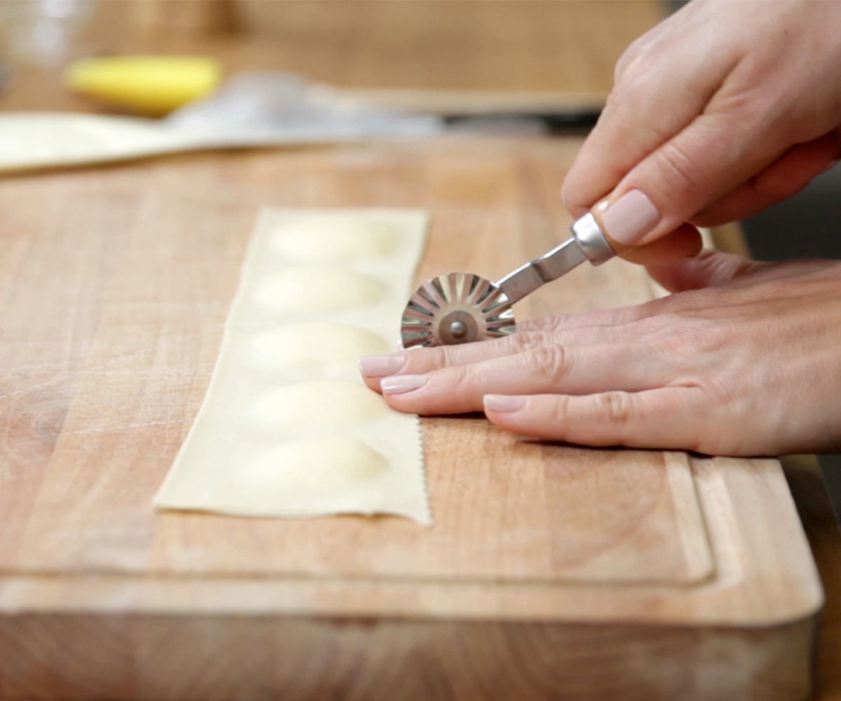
Q1. How far off is the metal shaft from whoever took this picture (inches)? No need to be exact.
A1. 23

Q2. Determine whether the metal shaft is narrower than 0.8 inches. Answer yes or no.
A2. Yes.

Q3. What is the depth value of the pasta wheel cutter (inches)? No need to be exact.
A3. 23

